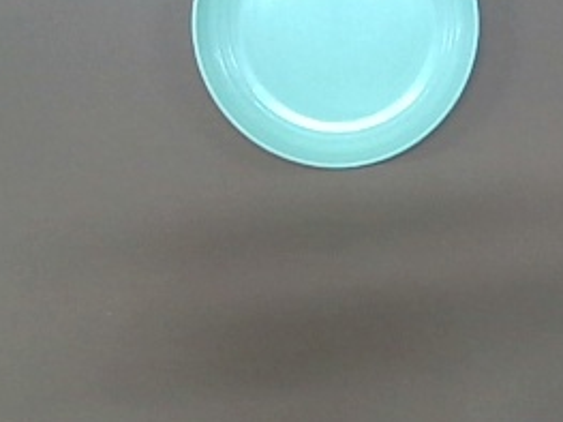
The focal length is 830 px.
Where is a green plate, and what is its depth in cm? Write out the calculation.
Pixel: (335, 22)
Edges: (191, 24), (480, 24)
Apparent span = 480 − 191 = 289 px
Actual span ≈ 19.9 cm
Distance from the camera = focal length × actual span ÷ apparent span = 830 × 19.9 ÷ 289 = 57.2 cm
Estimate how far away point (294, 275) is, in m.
0.63
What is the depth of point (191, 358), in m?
0.64
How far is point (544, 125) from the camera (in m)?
0.61
